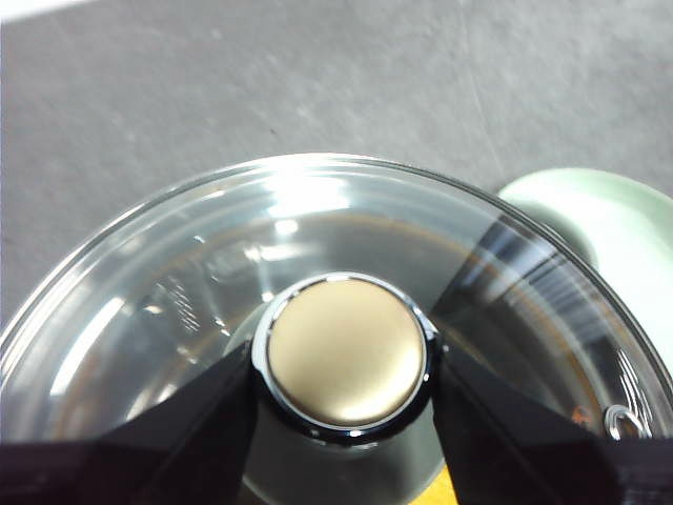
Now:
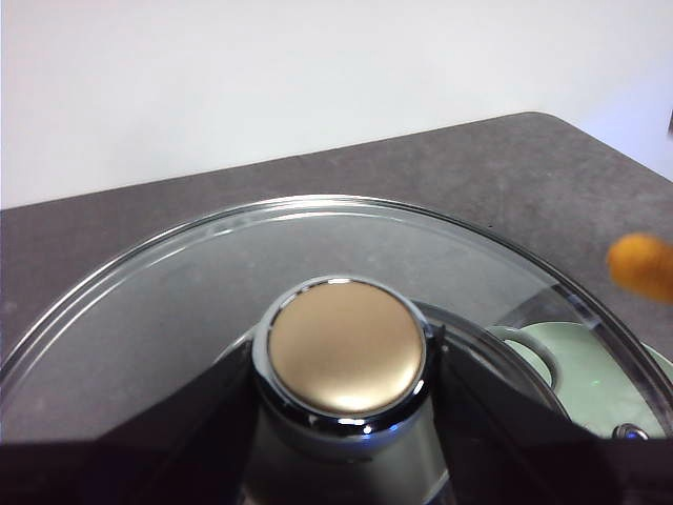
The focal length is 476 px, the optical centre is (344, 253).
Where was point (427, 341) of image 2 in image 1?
on the gripper
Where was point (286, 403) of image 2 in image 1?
moved
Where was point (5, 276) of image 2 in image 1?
out of view
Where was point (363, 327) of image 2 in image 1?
moved
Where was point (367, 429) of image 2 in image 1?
moved
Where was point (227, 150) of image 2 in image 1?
out of view
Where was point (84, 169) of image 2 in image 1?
out of view
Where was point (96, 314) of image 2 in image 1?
out of view
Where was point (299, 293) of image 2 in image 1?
moved
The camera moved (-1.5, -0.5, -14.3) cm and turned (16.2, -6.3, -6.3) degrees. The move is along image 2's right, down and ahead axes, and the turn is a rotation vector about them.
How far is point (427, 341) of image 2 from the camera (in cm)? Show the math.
In image 1: it moves with the camera, so can't triangulate
Depth ≈ 11.5 cm
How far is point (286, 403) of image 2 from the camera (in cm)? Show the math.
In image 1: it moved, so can't triangulate
Depth ≈ 9.8 cm
